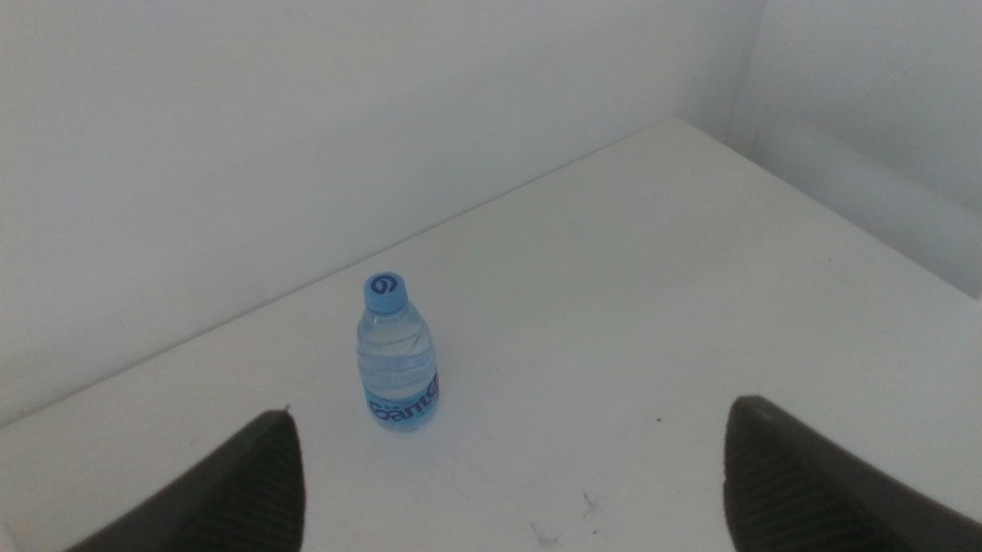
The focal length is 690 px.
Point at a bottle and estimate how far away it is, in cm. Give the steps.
Pixel: (396, 354)
Edge pixels: (357, 357), (433, 347)
Size in pixels = √((433 − 357)² + (357 − 347)²) = 77 px
True size ≈ 6.2 cm
Depth = focal length × true size / size in pixels = 690 × 6.2 / 77 = 55.6 cm
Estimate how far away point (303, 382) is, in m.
0.661
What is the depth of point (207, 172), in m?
0.598
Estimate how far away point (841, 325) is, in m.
0.684
